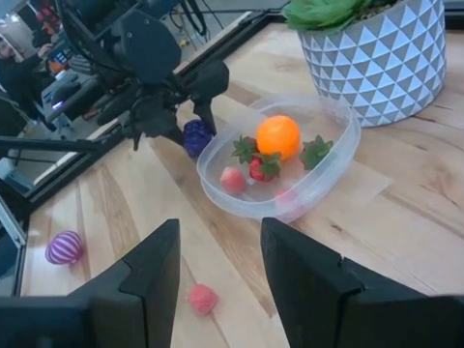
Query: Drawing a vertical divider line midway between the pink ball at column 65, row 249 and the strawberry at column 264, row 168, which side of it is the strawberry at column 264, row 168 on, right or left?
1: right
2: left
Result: 1: right
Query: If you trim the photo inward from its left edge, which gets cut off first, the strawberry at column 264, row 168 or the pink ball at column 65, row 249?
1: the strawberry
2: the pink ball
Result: 2: the pink ball
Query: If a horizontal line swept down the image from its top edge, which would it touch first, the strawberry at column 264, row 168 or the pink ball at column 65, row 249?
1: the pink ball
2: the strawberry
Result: 2: the strawberry
